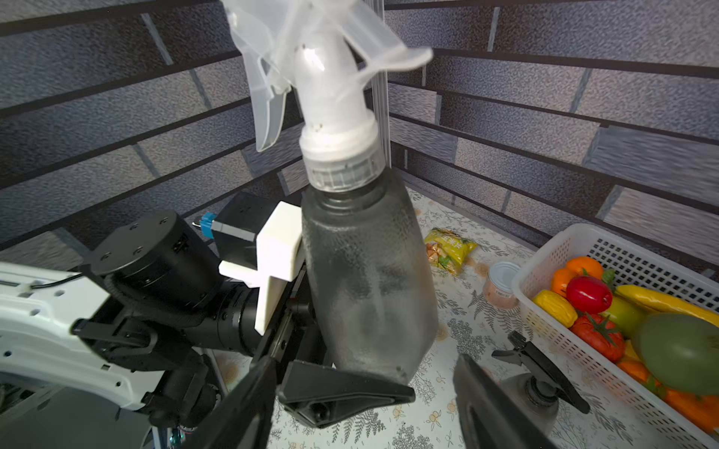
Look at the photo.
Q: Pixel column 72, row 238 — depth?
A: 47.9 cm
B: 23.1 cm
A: A
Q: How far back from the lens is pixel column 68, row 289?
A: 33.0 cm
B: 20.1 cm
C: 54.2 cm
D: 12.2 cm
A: B
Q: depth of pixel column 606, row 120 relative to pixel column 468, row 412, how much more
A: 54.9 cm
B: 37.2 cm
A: B
